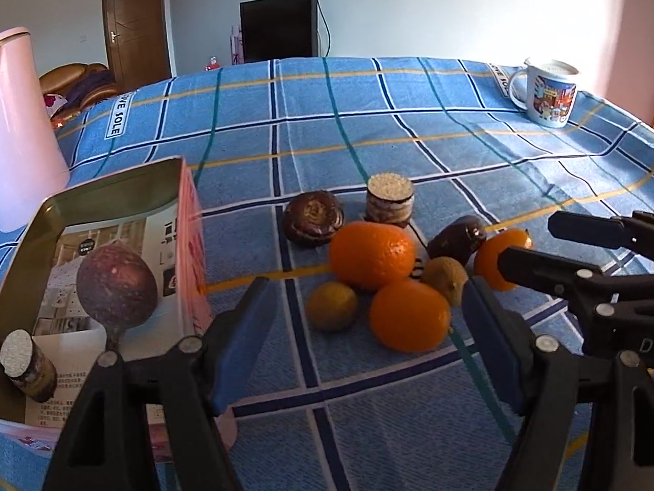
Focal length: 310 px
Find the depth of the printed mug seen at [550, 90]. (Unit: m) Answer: 0.391 m
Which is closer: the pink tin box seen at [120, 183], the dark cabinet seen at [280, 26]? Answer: The pink tin box
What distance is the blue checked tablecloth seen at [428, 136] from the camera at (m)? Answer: 0.351 m
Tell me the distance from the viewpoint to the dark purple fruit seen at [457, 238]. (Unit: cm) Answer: 17.4 cm
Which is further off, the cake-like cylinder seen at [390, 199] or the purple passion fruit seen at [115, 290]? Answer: The cake-like cylinder
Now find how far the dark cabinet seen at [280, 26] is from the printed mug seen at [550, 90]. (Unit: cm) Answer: 162.4 cm
